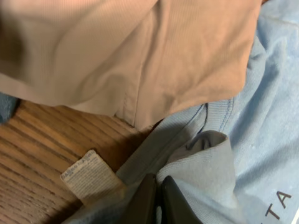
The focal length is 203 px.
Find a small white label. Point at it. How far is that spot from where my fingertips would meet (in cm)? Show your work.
Where the fingertips would meet: pixel (158, 184), depth ~ 9.5 cm
Small white label: pixel (88, 176), depth ~ 13.2 cm
Ahead = object depth - fingertip depth = 13.2 - 9.5 = 3.7 cm
Right of the fingertips ~ -4.6 cm
Down from the fingertips ~ 0.8 cm
Distance = sqrt(ahead**2 + right**2 + down**2) = sqrt(3.7**2 + (-4.6)**2 + 0.8**2) = 6.0 cm
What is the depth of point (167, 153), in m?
0.139
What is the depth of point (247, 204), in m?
0.158
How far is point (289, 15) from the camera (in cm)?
15.7
